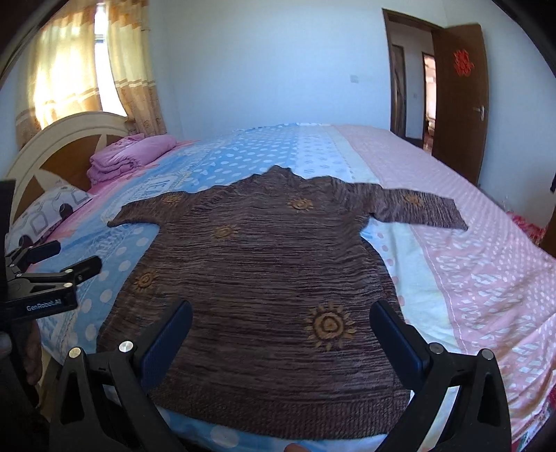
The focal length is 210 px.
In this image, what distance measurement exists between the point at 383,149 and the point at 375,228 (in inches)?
22.35

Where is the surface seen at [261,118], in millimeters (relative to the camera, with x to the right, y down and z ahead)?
(-207, -1311, 2047)

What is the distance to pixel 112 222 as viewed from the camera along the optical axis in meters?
0.46

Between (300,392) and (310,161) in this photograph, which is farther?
(310,161)

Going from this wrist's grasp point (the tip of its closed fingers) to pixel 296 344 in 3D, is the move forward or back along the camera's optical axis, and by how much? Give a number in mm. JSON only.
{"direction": "forward", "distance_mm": 73}

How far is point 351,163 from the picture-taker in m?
0.59

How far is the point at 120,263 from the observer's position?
327 millimetres

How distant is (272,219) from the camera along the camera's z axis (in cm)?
37.2

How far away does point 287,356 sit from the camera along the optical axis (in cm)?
19.4

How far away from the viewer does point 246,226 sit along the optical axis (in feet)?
1.19

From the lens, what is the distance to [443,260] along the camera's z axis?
0.26 meters

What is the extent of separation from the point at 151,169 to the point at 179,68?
6.150 feet

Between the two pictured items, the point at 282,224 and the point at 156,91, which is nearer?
the point at 282,224

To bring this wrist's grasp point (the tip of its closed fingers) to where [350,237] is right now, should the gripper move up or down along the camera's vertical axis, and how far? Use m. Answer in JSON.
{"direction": "up", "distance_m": 0.039}

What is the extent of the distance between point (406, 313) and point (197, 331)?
24.5cm

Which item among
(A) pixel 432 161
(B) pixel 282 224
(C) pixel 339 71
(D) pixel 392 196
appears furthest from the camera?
(C) pixel 339 71

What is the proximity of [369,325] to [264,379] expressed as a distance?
0.405 feet

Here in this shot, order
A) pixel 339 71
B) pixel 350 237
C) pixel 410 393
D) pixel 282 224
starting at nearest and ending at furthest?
pixel 410 393, pixel 350 237, pixel 282 224, pixel 339 71

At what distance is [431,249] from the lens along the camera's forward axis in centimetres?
27.6

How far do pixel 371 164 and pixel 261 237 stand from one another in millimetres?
449

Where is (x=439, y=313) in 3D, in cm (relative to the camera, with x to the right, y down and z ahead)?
(19.7, 9.2, 19.8)

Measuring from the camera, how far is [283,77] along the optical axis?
1.75 meters

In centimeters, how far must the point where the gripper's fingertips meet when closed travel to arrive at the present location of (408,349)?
8.2

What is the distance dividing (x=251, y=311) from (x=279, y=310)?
3.3 centimetres

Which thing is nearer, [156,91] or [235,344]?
[235,344]

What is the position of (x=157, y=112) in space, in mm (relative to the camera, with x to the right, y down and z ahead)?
(-1167, -1209, 1516)

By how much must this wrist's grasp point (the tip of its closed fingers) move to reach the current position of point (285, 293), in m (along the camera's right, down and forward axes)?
(0.005, 0.028, 0.120)
